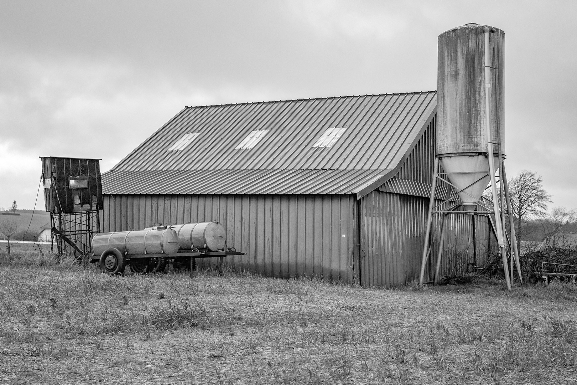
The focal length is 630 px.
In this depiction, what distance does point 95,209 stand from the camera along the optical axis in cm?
2428

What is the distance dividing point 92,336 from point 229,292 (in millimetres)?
5687

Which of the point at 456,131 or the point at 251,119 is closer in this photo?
the point at 456,131

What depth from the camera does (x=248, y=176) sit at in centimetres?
2389

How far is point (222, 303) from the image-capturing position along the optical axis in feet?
46.9

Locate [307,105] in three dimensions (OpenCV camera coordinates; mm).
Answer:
(921, -4115, 29750)

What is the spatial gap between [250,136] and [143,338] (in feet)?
60.1

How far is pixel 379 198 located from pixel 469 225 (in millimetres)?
9168

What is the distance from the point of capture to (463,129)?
821 inches

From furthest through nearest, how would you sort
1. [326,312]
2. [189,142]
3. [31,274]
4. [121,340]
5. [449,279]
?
[189,142] > [449,279] > [31,274] > [326,312] > [121,340]

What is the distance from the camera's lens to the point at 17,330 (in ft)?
37.0

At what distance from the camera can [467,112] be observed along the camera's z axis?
68.4ft

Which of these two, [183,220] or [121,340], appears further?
[183,220]

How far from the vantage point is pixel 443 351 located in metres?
9.78

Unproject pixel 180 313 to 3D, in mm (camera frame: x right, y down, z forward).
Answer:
(-2102, 2352, 12234)

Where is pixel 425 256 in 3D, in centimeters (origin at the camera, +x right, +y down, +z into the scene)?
(486, 226, 2220)

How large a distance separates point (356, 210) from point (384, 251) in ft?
8.27

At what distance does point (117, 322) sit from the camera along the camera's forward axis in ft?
38.7

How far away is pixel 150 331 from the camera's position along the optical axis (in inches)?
443

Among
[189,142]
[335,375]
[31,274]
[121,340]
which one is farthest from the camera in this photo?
[189,142]

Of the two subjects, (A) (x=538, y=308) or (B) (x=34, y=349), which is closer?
(B) (x=34, y=349)

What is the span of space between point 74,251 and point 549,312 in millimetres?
17836

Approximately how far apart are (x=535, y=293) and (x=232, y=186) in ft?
35.1
